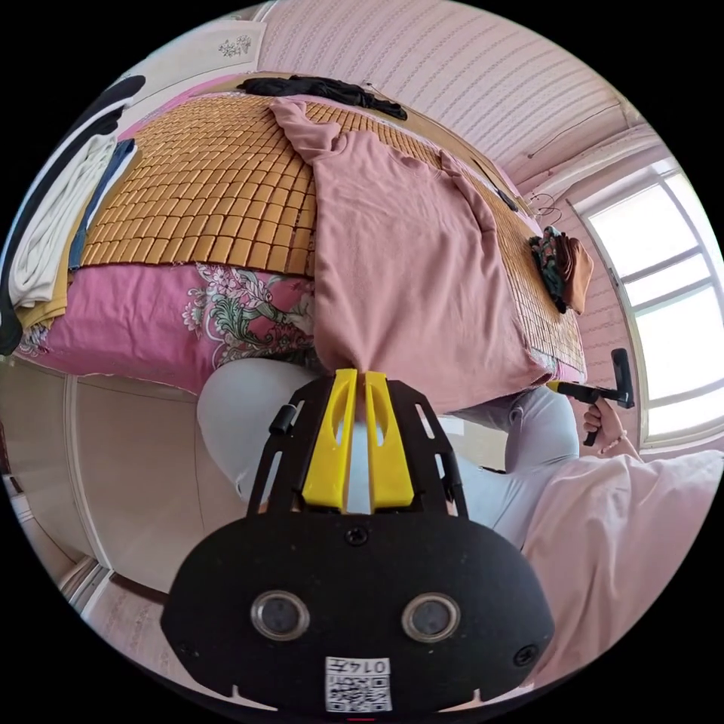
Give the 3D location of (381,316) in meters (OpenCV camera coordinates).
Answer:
(0.023, -0.070, 0.269)

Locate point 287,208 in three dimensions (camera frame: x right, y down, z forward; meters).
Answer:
(-0.111, -0.239, 0.248)

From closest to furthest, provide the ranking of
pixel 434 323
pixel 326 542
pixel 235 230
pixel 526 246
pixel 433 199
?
pixel 326 542, pixel 235 230, pixel 434 323, pixel 433 199, pixel 526 246

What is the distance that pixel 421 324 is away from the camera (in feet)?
0.952

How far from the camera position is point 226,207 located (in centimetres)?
20.7

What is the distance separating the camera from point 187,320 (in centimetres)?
18.7

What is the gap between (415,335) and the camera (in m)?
0.286

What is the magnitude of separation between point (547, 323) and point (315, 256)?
798mm

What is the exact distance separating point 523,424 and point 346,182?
64.6 cm

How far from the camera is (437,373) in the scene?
0.312m

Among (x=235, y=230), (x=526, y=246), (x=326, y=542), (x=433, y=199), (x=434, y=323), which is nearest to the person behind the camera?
(x=326, y=542)

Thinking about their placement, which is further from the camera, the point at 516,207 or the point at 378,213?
the point at 516,207

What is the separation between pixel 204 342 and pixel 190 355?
2.5 cm

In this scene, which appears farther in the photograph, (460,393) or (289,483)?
(460,393)

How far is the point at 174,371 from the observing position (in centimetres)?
19.7

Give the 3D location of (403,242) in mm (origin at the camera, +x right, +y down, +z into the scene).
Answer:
(67, -214, 315)

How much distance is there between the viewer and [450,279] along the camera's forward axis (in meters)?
0.331

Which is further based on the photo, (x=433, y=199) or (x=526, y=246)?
(x=526, y=246)

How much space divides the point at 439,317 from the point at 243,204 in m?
0.339

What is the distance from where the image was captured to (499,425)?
1.783ft

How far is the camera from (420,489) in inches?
2.49

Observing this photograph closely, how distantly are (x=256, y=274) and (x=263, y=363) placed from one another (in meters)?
0.109

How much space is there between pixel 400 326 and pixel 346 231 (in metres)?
0.161
